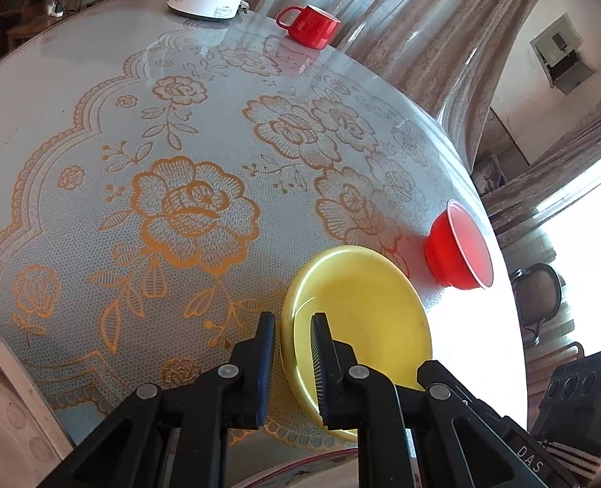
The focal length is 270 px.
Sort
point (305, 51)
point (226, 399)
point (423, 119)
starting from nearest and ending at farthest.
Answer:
1. point (226, 399)
2. point (305, 51)
3. point (423, 119)

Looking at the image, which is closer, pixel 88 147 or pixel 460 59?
pixel 88 147

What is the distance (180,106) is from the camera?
197 mm

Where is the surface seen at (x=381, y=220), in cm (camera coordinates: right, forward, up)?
(8.4, 26.5, 2.5)

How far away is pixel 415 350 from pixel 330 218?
127 mm

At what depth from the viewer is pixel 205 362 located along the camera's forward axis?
0.125 m

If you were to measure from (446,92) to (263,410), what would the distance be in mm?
1826

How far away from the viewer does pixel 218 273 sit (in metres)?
0.153

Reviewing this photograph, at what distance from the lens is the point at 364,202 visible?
10.37 inches

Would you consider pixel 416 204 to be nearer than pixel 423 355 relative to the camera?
No

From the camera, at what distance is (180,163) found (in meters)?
0.172

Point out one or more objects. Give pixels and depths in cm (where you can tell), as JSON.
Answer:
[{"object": "table", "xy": [55, 130]}, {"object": "yellow bowl", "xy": [362, 311], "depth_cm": 17.5}, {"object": "red mug", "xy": [308, 26], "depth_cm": 40.2}, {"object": "red bowl", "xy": [459, 246], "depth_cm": 22.6}]

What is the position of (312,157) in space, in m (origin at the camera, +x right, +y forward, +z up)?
(0.013, 0.254, 0.086)

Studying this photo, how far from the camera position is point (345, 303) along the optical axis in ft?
0.566

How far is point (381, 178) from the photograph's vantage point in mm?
308

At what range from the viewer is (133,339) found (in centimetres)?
11.0

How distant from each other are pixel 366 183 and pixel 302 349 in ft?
0.661

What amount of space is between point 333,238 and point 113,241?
0.162 meters
